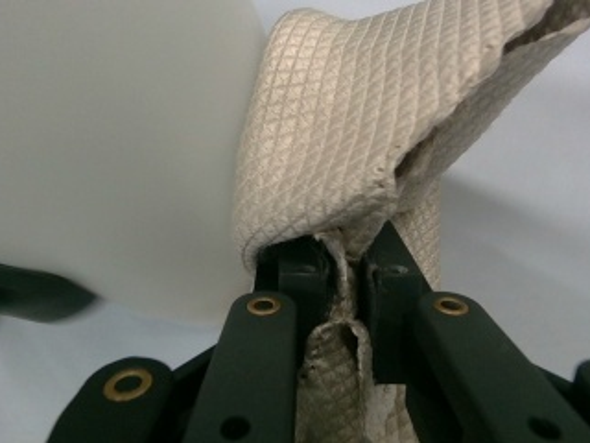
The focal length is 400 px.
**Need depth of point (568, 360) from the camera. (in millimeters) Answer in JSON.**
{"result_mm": 106}

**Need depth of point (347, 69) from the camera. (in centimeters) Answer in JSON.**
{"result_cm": 8.4}

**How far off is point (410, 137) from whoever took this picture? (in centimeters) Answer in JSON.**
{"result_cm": 7.3}

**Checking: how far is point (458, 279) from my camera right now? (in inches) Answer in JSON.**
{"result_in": 4.8}

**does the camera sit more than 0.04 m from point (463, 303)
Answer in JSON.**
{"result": true}

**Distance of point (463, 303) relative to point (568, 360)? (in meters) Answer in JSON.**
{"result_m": 0.060}

